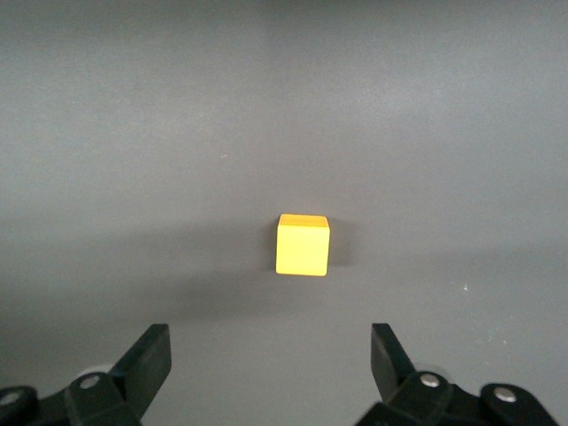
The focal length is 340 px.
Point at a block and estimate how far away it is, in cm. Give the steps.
Pixel: (302, 244)
Opposite edges: (275, 243), (331, 246)
Size in the image = √((331 - 275)² + (246 - 243)²) = 56 px
Physical size ≈ 5.4 cm
Distance = focal length · physical size / size in the image = 340 · 5.4 / 56 = 32.8 cm
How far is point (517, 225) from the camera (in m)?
0.373
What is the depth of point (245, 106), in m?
0.355
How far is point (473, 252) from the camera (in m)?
0.382
